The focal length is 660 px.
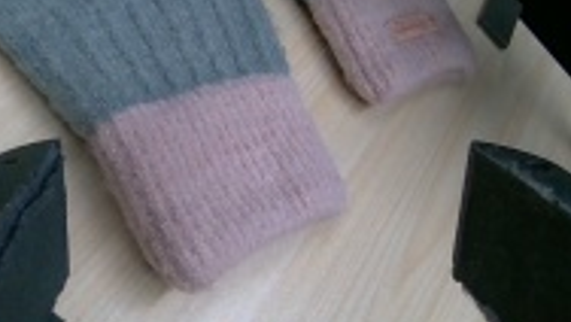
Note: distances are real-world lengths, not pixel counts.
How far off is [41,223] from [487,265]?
64mm

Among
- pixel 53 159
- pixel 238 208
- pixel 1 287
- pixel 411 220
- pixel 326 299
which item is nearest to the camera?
pixel 1 287

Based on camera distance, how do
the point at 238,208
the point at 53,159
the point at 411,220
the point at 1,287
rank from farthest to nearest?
1. the point at 411,220
2. the point at 238,208
3. the point at 53,159
4. the point at 1,287

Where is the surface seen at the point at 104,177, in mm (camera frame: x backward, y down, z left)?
(-179, 5, 50)

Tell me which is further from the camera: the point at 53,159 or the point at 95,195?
the point at 95,195

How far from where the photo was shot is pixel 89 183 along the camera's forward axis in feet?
0.60

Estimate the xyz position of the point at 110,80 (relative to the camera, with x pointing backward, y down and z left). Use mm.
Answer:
(-183, -23, 50)

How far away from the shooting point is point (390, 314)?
0.23 metres

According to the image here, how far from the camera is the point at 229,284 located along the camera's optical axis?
0.652 feet

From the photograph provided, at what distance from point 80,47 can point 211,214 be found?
6.1 cm

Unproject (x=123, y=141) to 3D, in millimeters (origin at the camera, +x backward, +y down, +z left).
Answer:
(-174, -5, 44)

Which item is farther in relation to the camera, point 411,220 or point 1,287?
point 411,220

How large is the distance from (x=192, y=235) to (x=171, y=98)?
0.04m

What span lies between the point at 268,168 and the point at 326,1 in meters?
0.09

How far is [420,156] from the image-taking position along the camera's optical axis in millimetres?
276

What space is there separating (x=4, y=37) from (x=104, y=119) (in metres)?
0.04

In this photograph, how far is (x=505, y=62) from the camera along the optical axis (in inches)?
13.65

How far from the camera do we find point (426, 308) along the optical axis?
0.24 m

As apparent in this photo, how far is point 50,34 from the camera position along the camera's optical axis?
18.1 centimetres

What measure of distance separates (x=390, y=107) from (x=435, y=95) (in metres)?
0.03

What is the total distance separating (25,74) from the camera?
0.18m

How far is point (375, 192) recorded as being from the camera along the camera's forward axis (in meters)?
0.25

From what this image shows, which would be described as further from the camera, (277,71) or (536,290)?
(277,71)
